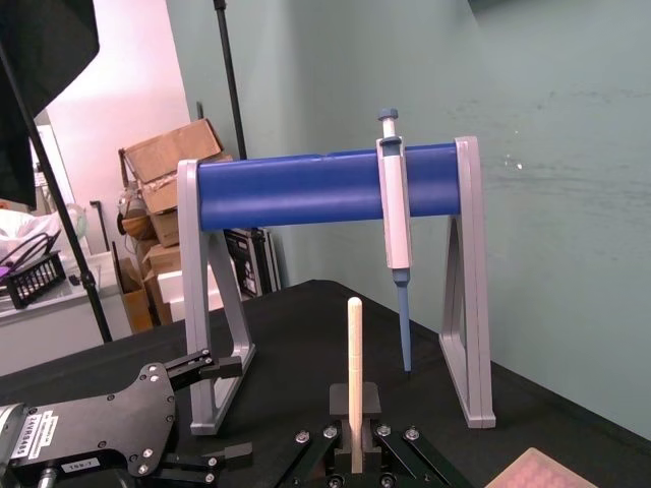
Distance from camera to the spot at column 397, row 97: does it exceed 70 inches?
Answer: No.
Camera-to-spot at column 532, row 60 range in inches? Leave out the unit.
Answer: 25
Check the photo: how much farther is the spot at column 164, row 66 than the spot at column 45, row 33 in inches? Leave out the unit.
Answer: 54
